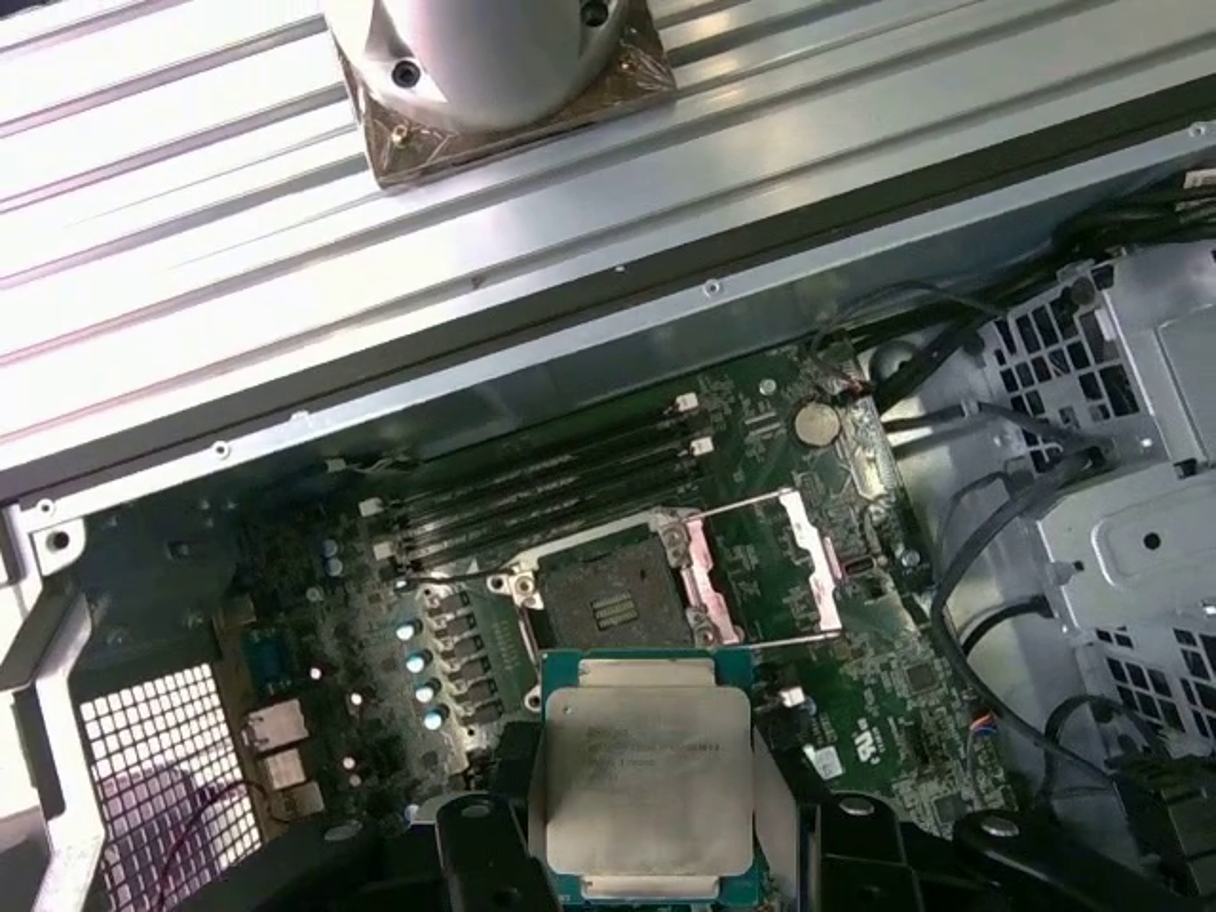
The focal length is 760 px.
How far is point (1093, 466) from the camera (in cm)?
28.5
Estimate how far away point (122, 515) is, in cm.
23.2
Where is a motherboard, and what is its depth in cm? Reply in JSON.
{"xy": [719, 508], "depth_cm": 34.4}
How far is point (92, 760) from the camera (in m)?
0.221
